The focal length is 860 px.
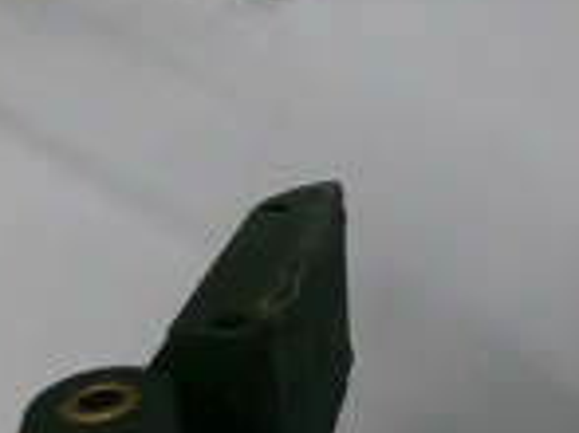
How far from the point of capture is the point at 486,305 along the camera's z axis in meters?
0.137

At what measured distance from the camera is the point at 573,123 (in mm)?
155

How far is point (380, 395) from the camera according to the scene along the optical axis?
0.132 metres

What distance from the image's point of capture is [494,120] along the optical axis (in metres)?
0.159

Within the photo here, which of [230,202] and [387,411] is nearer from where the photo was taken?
[387,411]

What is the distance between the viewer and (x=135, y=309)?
0.149m

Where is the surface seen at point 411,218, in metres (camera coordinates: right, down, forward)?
(0.022, 0.000, 0.150)

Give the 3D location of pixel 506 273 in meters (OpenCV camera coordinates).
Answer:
(0.036, 0.010, 0.140)

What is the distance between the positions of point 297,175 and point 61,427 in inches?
3.79

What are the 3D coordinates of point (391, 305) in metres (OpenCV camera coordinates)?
(0.017, 0.015, 0.141)

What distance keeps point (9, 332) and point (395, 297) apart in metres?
0.063

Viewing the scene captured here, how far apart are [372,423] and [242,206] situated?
4.8cm

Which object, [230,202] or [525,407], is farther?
[230,202]

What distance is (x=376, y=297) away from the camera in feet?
0.466

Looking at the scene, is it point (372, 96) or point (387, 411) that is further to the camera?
point (372, 96)

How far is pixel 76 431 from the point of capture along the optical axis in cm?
6.8

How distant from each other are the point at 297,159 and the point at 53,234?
4.4 cm

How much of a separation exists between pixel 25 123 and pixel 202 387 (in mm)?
118

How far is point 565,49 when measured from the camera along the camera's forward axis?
0.544 ft

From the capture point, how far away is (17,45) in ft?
0.626
